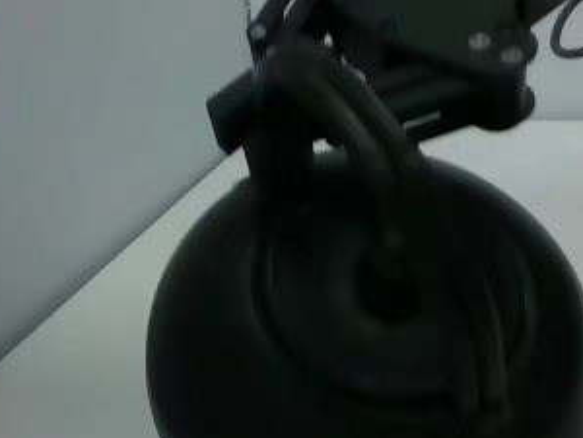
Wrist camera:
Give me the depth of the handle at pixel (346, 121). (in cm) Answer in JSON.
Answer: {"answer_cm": 28.5}
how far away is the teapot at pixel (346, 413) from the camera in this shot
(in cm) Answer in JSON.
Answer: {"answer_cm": 29.4}
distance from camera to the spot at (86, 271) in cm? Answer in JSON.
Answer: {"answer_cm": 68.4}
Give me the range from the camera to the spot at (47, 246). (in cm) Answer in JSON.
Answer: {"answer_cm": 64.3}
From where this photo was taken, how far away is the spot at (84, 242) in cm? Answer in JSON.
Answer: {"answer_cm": 68.0}
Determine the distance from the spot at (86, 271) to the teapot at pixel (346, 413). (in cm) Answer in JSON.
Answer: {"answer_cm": 41.2}
